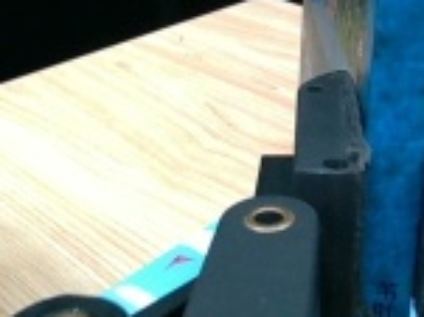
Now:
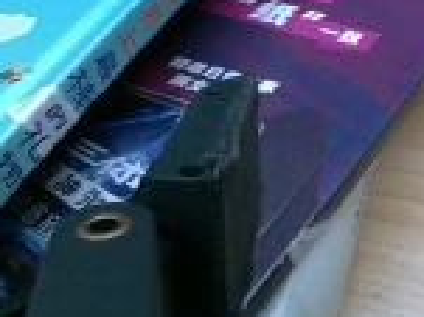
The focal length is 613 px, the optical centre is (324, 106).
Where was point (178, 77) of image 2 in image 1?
out of view
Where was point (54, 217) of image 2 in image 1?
out of view
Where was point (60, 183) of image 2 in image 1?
out of view
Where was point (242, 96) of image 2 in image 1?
out of view
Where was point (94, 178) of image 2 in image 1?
out of view
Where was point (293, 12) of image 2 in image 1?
out of view
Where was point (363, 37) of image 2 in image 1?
out of view
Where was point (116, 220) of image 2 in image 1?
on the gripper
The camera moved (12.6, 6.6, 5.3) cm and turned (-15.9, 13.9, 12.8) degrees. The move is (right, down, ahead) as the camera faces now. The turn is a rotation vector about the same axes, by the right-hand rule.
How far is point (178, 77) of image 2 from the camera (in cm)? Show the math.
In image 1: out of view, so can't triangulate
Depth by eye ≈ 16.7 cm
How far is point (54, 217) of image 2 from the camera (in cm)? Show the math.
In image 1: out of view, so can't triangulate
Depth by eye ≈ 11.8 cm
